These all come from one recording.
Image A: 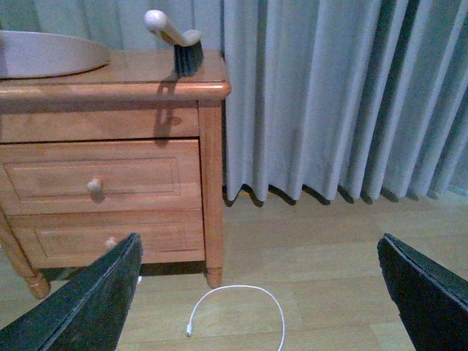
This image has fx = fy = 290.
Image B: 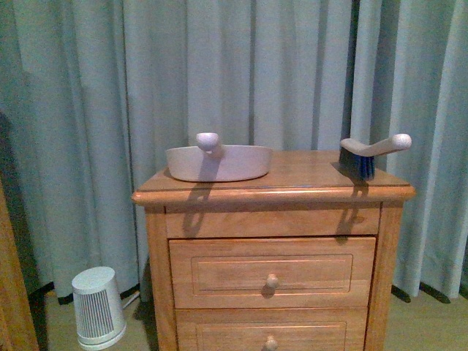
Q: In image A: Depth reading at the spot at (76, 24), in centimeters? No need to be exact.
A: 70 cm
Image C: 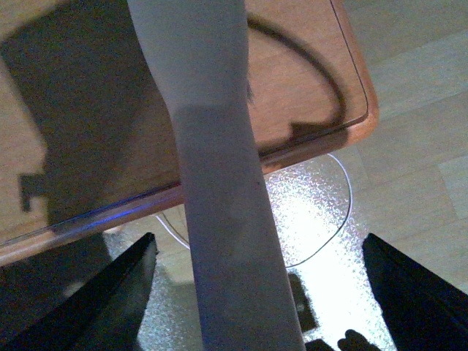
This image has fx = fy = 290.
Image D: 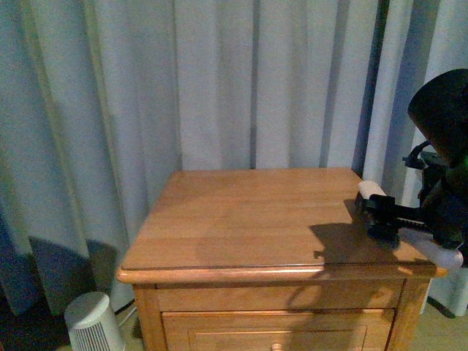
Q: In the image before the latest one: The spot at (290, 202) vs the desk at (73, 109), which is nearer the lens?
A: The desk at (73, 109)
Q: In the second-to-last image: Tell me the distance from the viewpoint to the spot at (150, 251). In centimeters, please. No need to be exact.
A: 9 cm
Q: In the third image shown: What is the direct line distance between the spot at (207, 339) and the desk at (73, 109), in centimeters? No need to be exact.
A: 14 cm
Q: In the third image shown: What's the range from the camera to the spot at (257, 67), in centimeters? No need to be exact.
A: 15 cm
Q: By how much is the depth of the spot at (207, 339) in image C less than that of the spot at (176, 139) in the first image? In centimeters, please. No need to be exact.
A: 41 cm
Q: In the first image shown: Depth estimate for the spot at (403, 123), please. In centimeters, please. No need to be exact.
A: 87 cm
